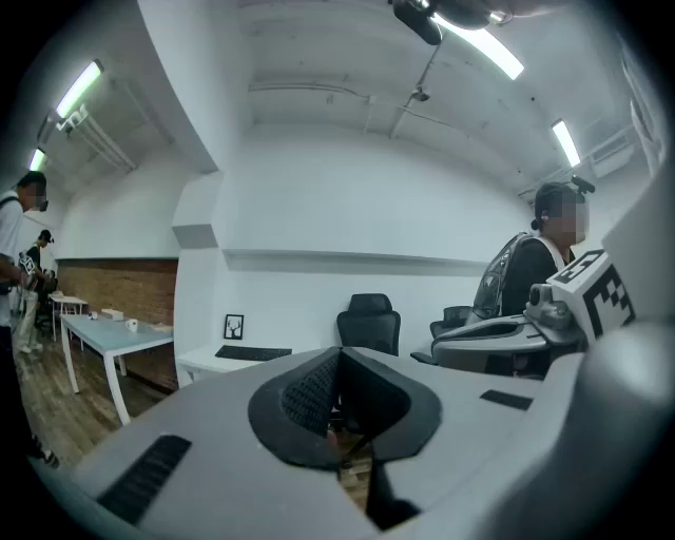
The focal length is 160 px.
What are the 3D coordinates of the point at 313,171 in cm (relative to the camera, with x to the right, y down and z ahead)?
(-23.8, -92.1, 135.2)

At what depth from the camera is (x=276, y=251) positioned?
1.213 m

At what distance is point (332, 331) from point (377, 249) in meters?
0.774

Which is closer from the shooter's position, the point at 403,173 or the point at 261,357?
the point at 261,357

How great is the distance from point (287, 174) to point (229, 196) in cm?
55.4

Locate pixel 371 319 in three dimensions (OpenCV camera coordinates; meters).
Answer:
(0.261, 0.401, 1.220)

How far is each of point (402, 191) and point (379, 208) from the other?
0.383 metres

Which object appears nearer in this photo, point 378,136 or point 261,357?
point 261,357

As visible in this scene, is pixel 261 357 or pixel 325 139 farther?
pixel 325 139

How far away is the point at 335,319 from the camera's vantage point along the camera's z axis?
128.1 centimetres

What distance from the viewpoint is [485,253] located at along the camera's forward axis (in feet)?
5.073

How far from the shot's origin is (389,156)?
1.563 m

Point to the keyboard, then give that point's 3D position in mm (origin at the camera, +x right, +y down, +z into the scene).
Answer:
(254, 353), at (-477, 483, 776)

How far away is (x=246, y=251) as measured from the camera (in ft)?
3.846

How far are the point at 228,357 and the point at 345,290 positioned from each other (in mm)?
967

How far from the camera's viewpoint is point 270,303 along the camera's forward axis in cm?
122.4

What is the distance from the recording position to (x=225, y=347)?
2.512 feet

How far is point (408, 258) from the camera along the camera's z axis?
1.442 meters
